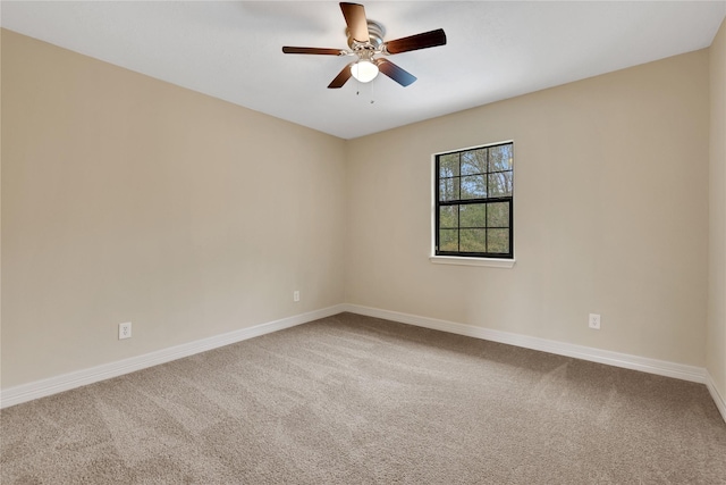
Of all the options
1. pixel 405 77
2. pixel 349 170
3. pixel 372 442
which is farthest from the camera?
pixel 349 170

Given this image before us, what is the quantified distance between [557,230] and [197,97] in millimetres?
3616

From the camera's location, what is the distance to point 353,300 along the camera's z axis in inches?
186

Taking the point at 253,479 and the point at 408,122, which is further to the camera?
the point at 408,122

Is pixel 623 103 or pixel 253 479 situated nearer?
pixel 253 479

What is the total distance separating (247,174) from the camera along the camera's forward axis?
358cm

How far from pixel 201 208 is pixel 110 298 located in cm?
106

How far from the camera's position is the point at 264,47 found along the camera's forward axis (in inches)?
95.2

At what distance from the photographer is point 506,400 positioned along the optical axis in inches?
88.7

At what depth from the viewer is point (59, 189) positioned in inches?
94.1

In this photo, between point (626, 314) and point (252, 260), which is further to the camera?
point (252, 260)

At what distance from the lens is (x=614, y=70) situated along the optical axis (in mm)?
2764

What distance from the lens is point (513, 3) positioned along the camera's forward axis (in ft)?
6.47

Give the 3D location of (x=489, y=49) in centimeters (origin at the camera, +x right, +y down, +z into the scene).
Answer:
(93, -142, 244)

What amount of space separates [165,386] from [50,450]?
74 cm

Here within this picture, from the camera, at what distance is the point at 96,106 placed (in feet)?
8.39

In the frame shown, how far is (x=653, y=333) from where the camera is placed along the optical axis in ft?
8.64

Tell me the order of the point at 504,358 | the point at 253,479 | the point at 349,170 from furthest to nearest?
the point at 349,170, the point at 504,358, the point at 253,479

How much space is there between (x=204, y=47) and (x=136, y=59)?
62 cm

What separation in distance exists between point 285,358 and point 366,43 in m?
2.58

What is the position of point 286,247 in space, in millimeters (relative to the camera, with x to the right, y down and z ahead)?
(-924, 55, 3998)

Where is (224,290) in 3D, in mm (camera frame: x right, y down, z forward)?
(-1423, 488, 3395)

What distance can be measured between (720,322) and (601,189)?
4.01 ft
